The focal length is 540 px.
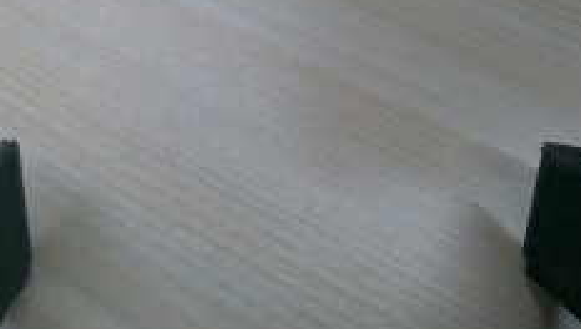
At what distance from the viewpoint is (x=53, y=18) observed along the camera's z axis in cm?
11.6

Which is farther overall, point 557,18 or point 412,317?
point 557,18

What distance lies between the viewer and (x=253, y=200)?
0.104m

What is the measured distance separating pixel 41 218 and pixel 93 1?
52 mm

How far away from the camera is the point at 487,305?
0.101 meters

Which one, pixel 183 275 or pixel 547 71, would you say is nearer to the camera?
pixel 183 275

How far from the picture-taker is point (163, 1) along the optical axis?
12.1 cm

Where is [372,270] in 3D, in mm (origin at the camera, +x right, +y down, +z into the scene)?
(14, 19, 101)

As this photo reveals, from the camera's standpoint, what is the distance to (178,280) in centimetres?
9.6

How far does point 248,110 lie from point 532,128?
0.058 meters

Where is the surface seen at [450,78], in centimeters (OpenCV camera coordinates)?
(3.4, -1.9, 12.0)

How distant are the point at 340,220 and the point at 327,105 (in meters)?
0.025

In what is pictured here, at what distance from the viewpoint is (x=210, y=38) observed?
4.65 inches

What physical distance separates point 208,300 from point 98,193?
2.9 centimetres

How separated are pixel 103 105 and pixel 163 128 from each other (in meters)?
0.014

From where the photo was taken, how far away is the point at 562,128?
4.63 inches

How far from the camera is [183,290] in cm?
9.6

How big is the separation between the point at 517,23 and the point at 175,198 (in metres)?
0.086

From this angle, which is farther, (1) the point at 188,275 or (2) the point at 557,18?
(2) the point at 557,18

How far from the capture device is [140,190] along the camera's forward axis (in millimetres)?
102

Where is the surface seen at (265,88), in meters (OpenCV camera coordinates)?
(-0.006, -0.016, 0.114)
